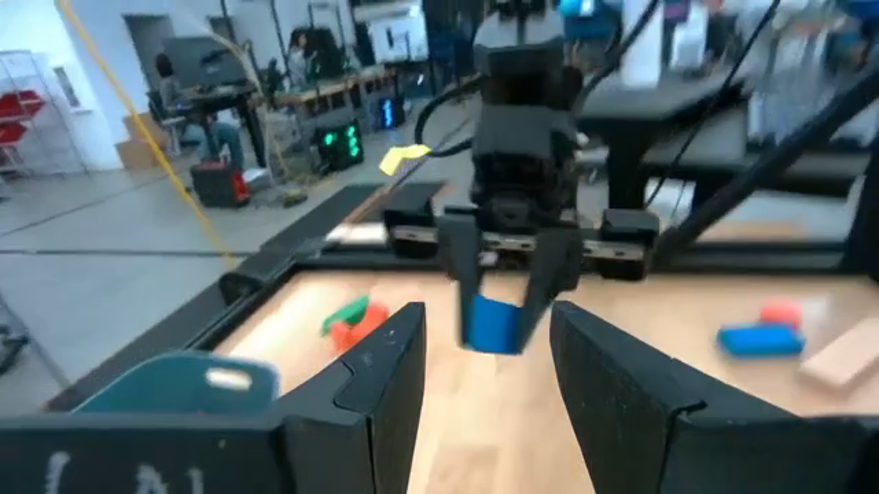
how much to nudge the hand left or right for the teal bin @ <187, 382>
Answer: My estimate is 228 millimetres to the left.
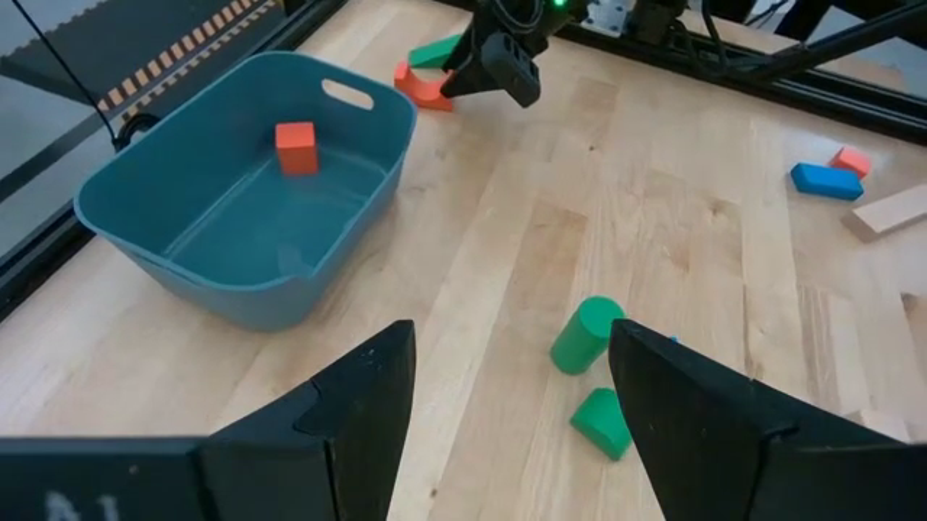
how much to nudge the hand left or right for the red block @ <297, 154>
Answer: My estimate is 149 millimetres to the left.
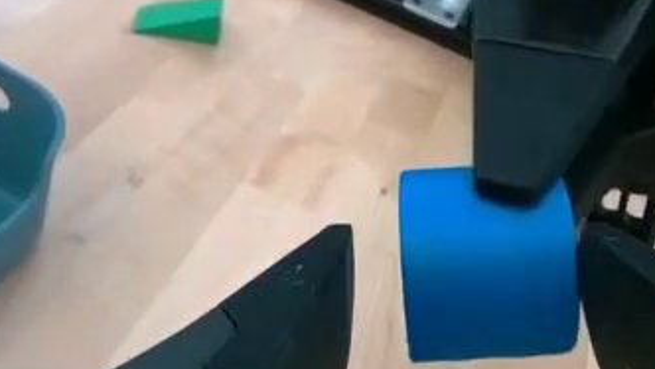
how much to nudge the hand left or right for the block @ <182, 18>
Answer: My estimate is 171 millimetres to the left.
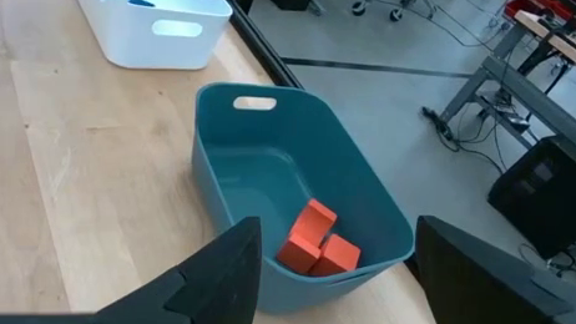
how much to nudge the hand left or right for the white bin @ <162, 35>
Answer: My estimate is 155 millimetres to the left.
